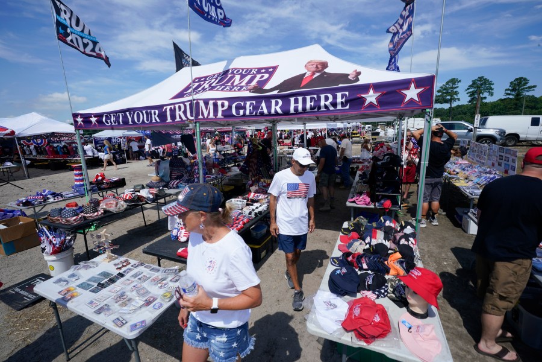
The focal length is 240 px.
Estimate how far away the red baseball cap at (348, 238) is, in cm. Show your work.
Edges: (339, 240), (359, 235)
Real size ≈ 30.8 cm
Size in the image = sqrt((359 - 339)^2 + (240 - 235)^2) = 21 px
Depth = focal length * real size / size in the image = 240 * 30.8 / 21 = 352.0 cm
